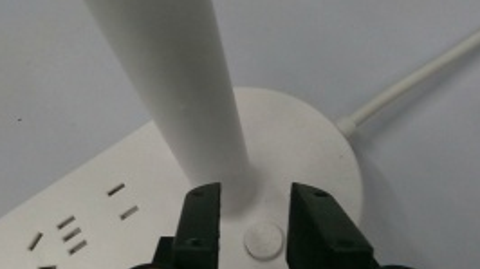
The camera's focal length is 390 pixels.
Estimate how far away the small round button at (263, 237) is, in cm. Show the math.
Real size ≈ 1.4 cm
Edge pixels: (263, 221), (263, 260)
Size in pixels = 260 − 221 = 39 px
Distance = focal length × real size / size in pixels = 390 × 1.4 / 39 = 14.0 cm
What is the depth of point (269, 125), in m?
0.164
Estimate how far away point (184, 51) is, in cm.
7.7
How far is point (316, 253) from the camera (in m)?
0.080
